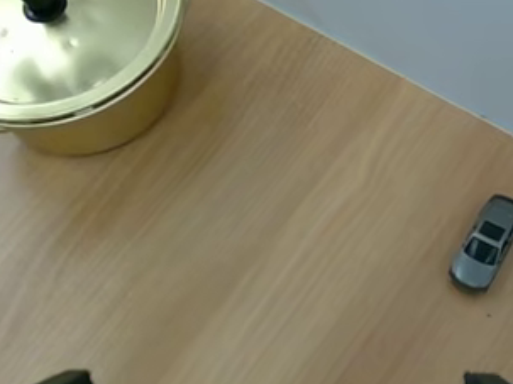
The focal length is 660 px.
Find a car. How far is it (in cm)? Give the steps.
Location: (486, 241)
Edges: (464, 287), (511, 198)
Size in pixels = √((511 - 464)² + (287 - 198)²) = 101 px
Real size ≈ 6.4 cm
Depth = focal length · real size / size in pixels = 660 · 6.4 / 101 = 41.8 cm
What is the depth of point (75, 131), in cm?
41.4
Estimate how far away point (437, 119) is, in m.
0.46
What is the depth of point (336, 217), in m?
0.43
